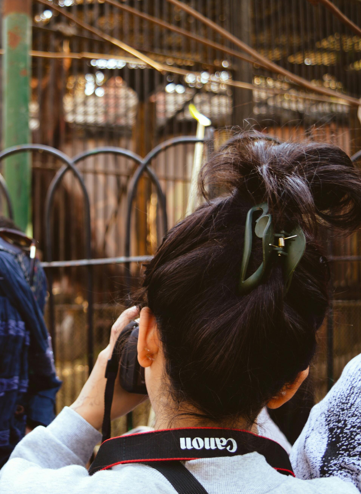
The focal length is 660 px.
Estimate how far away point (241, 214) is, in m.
0.82
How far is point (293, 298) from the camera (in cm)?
79.3
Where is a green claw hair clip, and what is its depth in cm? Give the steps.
Location: (268, 247)
Opposite edges: (254, 288), (266, 203)
Apparent size = √((266 − 254)² + (288 − 203)²) = 86 px
Actual size ≈ 10.0 cm
Distance = focal length × actual size ÷ apparent size = 660 × 10.0 ÷ 86 = 76.7 cm
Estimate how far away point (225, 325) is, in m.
0.77
